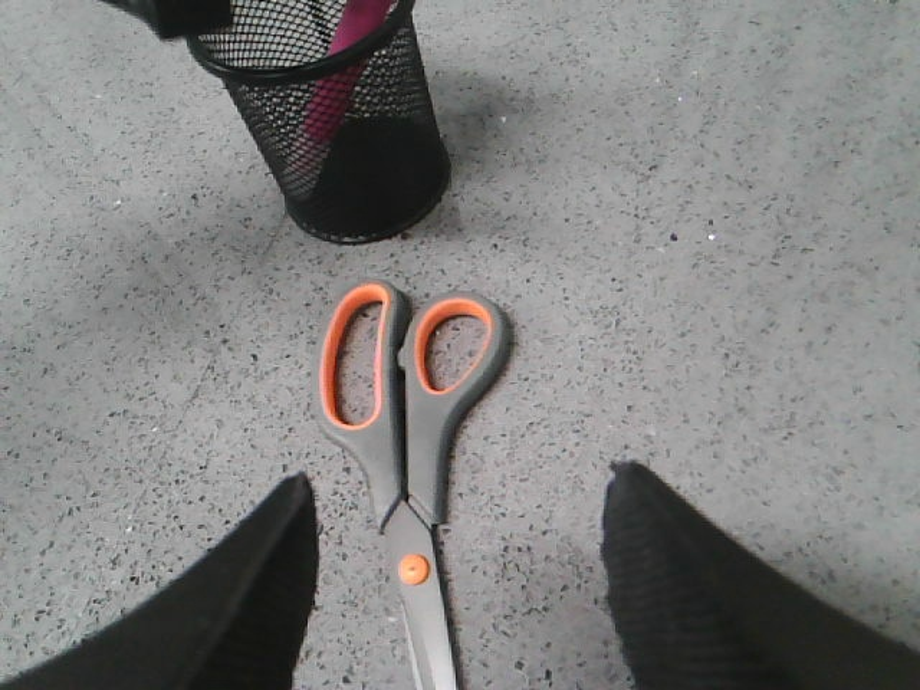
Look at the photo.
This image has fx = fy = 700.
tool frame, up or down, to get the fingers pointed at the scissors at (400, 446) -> Down
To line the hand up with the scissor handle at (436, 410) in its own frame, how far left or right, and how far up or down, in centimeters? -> 0.9cm to the left, then 4.8cm down
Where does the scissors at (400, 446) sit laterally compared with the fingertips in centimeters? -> 2.3cm to the left
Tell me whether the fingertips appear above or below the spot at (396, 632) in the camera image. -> Above
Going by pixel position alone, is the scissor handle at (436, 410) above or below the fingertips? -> Above
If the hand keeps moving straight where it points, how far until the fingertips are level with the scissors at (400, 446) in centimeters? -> About 12.7cm
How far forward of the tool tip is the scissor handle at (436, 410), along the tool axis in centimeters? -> About 13.4cm
